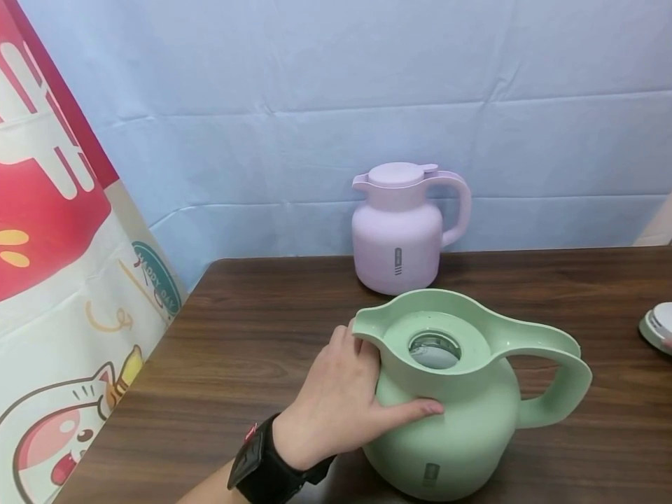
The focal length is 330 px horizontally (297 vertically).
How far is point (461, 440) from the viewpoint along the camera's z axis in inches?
11.07

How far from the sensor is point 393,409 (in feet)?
0.899

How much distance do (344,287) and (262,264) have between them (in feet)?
0.707

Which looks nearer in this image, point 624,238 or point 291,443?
point 291,443

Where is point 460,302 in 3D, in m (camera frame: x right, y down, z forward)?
(0.113, 0.051, 0.308)

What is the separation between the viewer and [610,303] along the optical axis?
0.576 meters

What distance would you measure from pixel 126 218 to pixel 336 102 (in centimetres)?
50.1

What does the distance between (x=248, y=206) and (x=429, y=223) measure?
1.241 feet

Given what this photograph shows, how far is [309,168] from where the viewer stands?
0.627 meters

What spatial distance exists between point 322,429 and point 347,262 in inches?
19.69

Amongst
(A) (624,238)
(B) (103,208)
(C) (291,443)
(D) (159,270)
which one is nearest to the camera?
(C) (291,443)

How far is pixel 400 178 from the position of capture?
0.538 meters

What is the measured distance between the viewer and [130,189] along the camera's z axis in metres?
0.627

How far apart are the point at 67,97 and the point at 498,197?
0.728m

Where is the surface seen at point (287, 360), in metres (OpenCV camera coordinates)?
(-0.081, 0.203, 0.560)

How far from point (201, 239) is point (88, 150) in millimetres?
298

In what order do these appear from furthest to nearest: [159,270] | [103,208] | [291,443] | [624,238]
1. [159,270]
2. [624,238]
3. [103,208]
4. [291,443]

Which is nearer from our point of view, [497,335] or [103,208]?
[497,335]

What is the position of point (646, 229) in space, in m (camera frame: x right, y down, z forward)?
(0.580, -0.047, 0.649)

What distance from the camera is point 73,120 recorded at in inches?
19.14

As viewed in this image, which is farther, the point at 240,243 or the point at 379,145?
the point at 240,243

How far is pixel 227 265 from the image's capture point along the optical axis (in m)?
0.795

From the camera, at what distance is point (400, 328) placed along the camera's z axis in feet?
1.056
